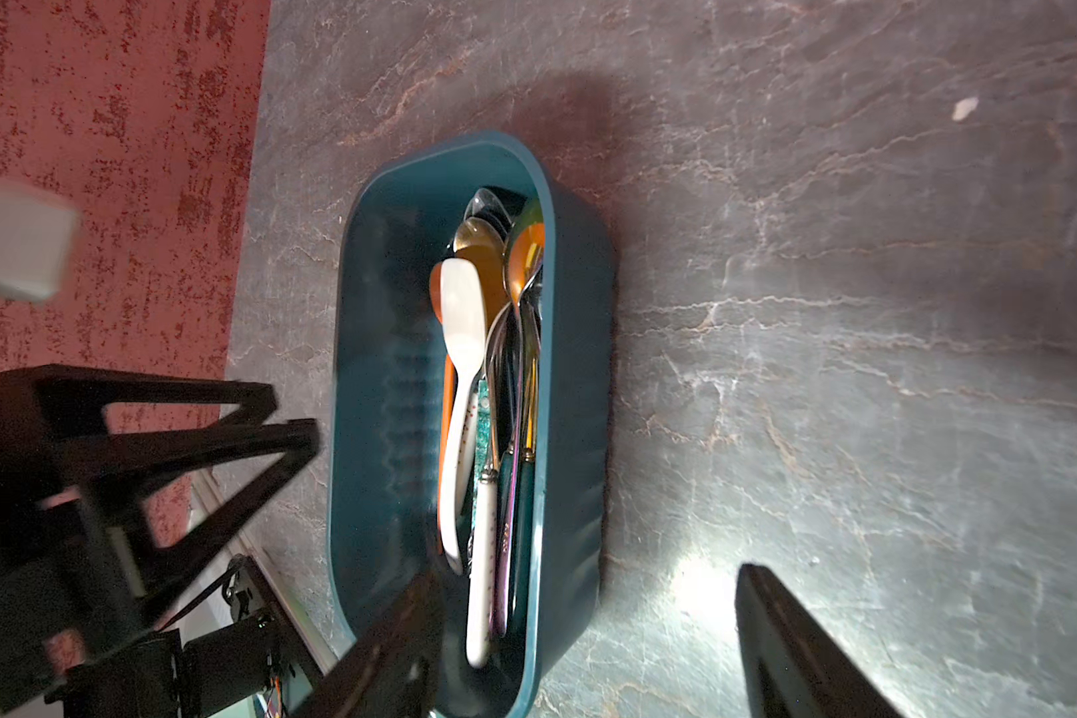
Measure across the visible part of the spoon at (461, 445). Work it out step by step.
Actual size: about 18.0 cm
Opposite edges: (460, 573), (464, 259)
Size in the image = sqrt((464 - 460)^2 + (573 - 259)^2) = 314 px
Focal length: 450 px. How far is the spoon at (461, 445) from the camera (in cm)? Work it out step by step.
Distance = focal length * actual size / size in the image = 450 * 18.0 / 314 = 25.8 cm
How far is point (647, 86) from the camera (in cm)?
22.2
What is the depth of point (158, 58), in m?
0.49
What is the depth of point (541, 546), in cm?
16.7
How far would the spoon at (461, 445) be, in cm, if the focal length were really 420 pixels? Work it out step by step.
Distance = focal length * actual size / size in the image = 420 * 18.0 / 314 = 24.1 cm
